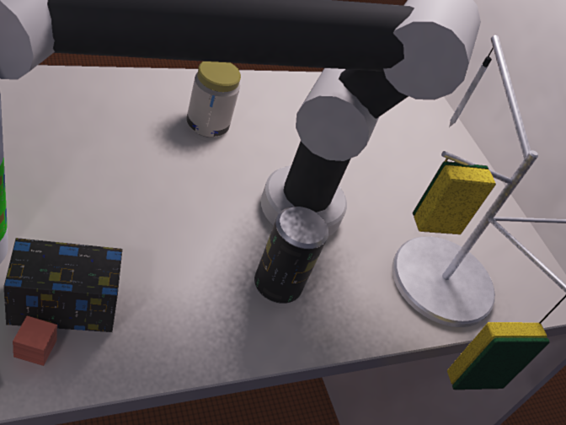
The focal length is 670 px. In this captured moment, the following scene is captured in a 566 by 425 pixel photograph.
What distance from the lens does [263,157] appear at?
1.051 metres

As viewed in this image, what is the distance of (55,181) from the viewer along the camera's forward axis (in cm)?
90.8

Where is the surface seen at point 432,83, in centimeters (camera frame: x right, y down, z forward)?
(16.4, -14.1, 73.6)

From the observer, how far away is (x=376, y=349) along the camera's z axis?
0.860 metres

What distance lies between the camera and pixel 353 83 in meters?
0.798

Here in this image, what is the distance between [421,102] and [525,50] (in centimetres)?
22.7

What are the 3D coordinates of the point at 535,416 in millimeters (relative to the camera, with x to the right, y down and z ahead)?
(751, 606, 1993)

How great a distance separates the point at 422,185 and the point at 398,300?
0.257 metres

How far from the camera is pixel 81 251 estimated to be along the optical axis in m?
0.752

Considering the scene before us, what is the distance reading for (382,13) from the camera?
28.22 inches

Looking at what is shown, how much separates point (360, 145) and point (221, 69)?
0.287 meters

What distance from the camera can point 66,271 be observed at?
2.392 ft

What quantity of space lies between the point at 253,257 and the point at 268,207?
0.266ft

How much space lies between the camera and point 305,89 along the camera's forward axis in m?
1.202

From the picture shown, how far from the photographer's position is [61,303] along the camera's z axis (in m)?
0.728

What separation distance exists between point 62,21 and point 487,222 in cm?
56.0

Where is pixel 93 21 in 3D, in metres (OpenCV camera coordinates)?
(-0.187, -0.188, 0.662)

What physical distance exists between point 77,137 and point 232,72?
0.246 m
